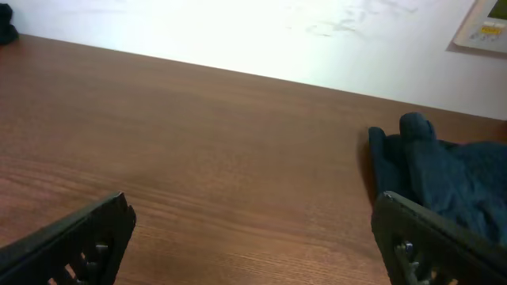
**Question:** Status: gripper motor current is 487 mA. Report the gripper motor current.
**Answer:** The gripper motor current is 487 mA.

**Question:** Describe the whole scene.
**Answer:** A brown wood-grained surface fills most of the view, with a pale wall behind it. A crumpled dark blue cloth-like item lies on the right, and part of a dark object shows at the top left. Two dark gripper fingers reach in from the lower corners, and part of a pale object is visible at the top right.

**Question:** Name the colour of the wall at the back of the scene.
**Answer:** White or off-white

**Question:** Compute the lateral displacement of the spot at 451,178 from the center of the fingertips. Tell me briefly.
**Answer:** 23.1 centimetres right.

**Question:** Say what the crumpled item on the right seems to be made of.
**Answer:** It seems to be made of soft fabric.

